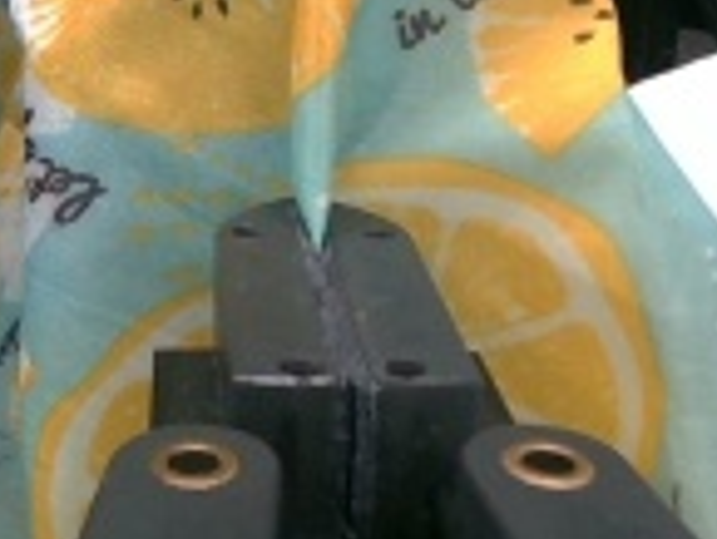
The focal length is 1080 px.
Q: How much distance separates the camera from pixel 269,393 (mm)?
A: 79
Q: depth of pixel 170,175
(in mm)
A: 136
Q: Pixel 86,215 is how far from the camera (mm)?
A: 139
Q: Please report the distance between the lens and pixel 239,378. (in mm)
A: 79
